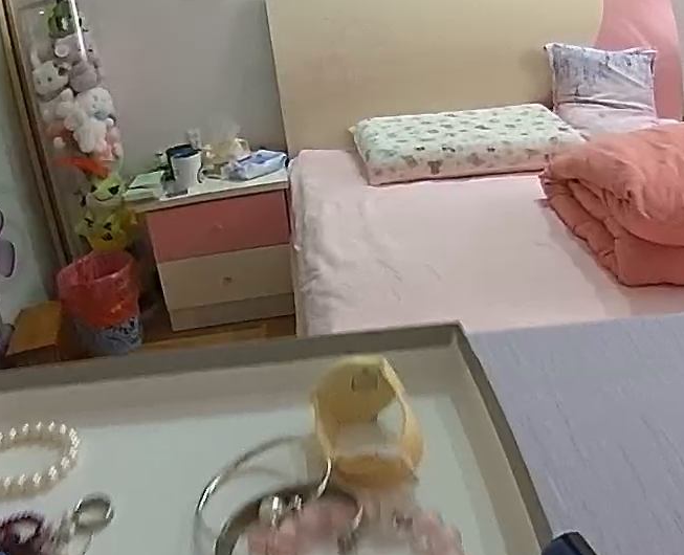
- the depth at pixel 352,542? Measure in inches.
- 10.5 inches
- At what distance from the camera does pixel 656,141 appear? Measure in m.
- 1.228 meters
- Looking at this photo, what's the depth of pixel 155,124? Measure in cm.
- 216.4 centimeters
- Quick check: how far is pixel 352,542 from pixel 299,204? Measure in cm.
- 154.9 centimeters
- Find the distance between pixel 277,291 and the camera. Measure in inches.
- 80.9 inches
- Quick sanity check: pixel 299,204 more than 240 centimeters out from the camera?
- no
